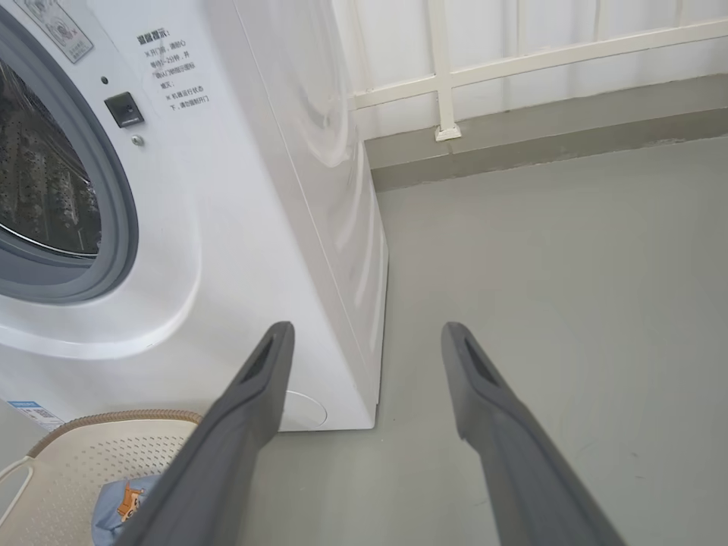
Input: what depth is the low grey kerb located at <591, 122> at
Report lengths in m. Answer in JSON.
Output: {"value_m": 0.882}
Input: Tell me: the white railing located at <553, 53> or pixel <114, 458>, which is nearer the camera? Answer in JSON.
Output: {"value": "pixel <114, 458>"}
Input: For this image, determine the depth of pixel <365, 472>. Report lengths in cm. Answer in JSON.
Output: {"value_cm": 47.7}
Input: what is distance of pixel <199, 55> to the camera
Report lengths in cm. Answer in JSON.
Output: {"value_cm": 22.3}
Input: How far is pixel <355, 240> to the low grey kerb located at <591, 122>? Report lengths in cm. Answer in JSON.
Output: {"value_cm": 75.3}
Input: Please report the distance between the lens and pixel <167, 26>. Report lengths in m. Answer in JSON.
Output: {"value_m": 0.213}
